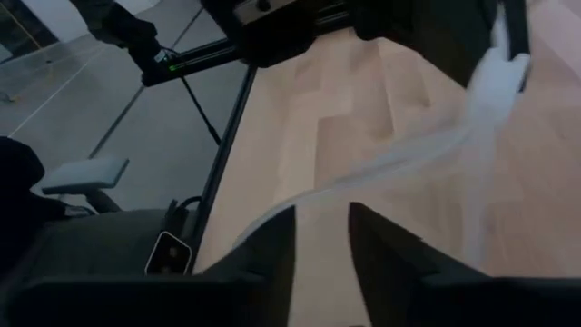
### how far is the spot at (93,220) from the spot at (265,196) in real life
about 48.1 cm

### Estimate the real-world distance between the spot at (324,150) and the spot at (283,170).
about 5.0 cm

### What's the depth of the spot at (265,196) in this frame?
about 31.1 cm

